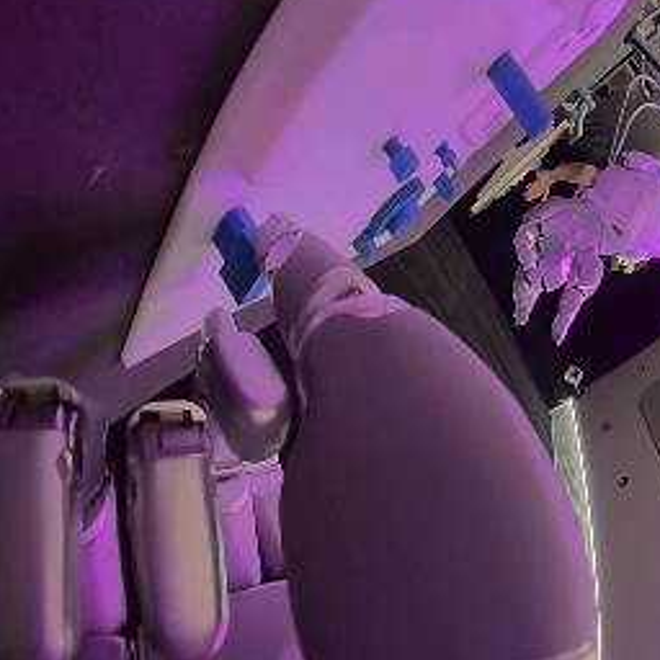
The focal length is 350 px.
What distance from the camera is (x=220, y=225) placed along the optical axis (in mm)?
130

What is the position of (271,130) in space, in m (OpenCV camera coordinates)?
(-0.015, -0.043, 0.086)

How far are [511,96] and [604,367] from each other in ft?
10.933

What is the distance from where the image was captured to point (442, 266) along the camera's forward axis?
7.062ft

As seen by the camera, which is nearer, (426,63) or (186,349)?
(426,63)

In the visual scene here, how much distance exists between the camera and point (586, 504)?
1796mm

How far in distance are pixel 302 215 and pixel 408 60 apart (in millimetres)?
95

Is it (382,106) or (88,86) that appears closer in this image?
(88,86)

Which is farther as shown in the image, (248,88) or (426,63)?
(426,63)

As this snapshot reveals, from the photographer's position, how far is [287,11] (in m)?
0.073

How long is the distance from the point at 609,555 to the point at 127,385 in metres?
2.282

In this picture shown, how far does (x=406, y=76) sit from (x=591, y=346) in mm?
3312

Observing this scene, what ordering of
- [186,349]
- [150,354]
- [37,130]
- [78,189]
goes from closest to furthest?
1. [37,130]
2. [78,189]
3. [150,354]
4. [186,349]

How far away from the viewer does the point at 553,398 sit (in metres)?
2.726

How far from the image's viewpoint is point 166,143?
0.085 metres

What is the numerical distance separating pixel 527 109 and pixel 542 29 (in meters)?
0.106

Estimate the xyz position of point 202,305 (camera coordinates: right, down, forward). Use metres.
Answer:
(-0.070, -0.012, 0.184)

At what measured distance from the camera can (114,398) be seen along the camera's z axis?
197mm

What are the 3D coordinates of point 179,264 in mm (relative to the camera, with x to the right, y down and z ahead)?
(-60, -22, 130)

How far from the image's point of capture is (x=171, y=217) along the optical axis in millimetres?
112

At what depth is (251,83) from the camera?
0.271 feet

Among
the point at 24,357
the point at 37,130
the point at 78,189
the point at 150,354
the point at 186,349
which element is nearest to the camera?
the point at 37,130

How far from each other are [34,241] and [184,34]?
5.5 centimetres
